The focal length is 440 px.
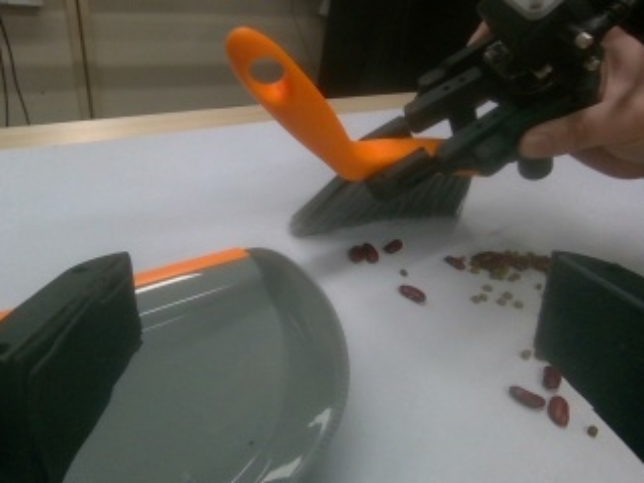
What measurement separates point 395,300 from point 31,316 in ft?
0.716

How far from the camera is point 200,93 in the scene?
5.119 ft

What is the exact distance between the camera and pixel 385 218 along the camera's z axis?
333mm

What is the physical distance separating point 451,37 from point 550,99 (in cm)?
122.8

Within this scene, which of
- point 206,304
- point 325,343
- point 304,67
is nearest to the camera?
point 325,343

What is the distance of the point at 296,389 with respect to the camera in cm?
19.6

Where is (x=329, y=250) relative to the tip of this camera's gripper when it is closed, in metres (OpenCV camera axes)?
(0.002, -0.002, 0.178)

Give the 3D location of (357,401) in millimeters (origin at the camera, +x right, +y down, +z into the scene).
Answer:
(16, 73, 199)

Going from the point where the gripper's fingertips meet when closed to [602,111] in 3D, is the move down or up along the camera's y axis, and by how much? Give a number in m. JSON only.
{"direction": "up", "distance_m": 0.074}

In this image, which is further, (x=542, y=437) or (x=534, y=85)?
(x=534, y=85)

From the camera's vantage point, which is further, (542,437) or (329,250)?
(329,250)

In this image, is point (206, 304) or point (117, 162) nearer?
point (206, 304)

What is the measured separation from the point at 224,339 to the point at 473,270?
0.175 m

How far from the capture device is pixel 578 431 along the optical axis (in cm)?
20.7

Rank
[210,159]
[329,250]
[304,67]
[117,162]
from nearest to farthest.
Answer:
[329,250] → [117,162] → [210,159] → [304,67]

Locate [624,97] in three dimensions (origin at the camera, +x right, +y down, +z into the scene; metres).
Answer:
(0.155, -0.074, 0.233)

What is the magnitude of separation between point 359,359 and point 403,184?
10.5 centimetres

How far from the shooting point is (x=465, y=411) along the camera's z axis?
20.6cm

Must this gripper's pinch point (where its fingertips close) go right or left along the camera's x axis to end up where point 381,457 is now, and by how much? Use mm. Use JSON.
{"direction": "right", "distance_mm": 22}

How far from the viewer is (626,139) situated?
0.789 ft

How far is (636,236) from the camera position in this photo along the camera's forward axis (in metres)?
0.384

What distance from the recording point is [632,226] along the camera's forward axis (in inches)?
15.77

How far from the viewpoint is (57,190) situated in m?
0.295

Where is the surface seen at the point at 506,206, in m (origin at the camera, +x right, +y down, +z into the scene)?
(0.159, -0.031, 0.390)

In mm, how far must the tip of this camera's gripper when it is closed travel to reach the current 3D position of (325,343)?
89

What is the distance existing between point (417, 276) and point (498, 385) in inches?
3.31

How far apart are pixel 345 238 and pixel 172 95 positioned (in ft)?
4.623
